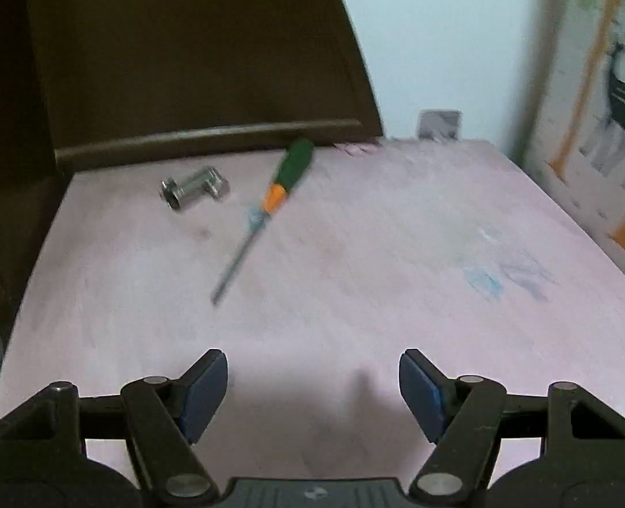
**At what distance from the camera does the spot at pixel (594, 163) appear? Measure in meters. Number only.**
0.330

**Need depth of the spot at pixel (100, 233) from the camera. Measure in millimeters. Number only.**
316

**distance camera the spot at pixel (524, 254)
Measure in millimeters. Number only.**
319

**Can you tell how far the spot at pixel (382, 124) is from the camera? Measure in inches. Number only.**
17.0

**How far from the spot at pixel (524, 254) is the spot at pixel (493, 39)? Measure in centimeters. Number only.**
26.8

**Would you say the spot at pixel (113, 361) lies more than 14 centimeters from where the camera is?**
yes

